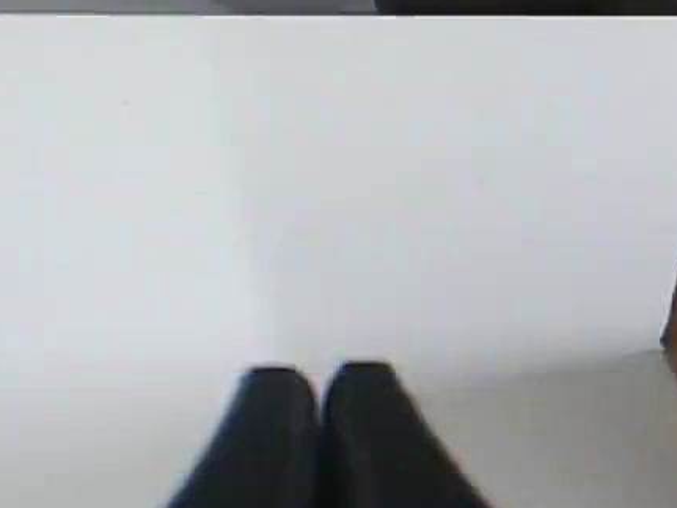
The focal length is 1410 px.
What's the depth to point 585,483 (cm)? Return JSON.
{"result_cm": 41.2}
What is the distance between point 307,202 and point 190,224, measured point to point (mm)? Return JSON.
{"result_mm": 47}
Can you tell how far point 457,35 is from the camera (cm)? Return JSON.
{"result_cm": 68.3}
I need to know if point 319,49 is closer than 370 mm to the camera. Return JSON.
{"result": false}
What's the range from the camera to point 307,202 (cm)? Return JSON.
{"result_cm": 54.1}
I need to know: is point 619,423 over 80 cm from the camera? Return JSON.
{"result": false}
